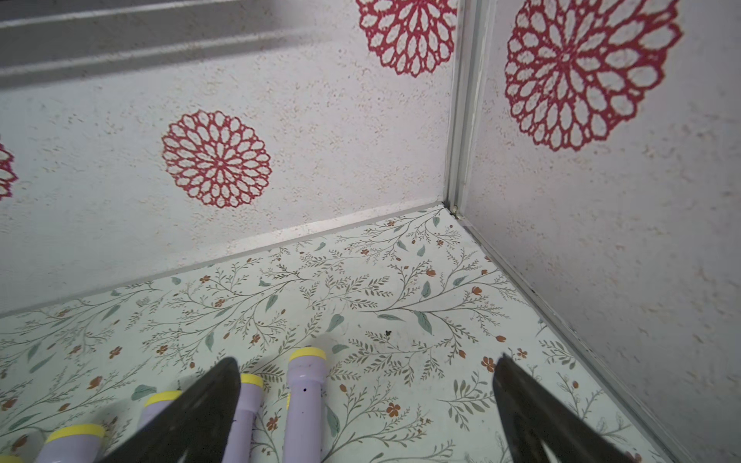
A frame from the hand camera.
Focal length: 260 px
How far is the lavender flashlight located at [307, 362] laterally from where the fingertips are (cm)?
Answer: Left by 7.2 cm
Measured only along the gripper's pointing direction, how far away from the fingertips is the lavender flashlight located at [307, 362] (cm)?
Answer: 14.1 cm
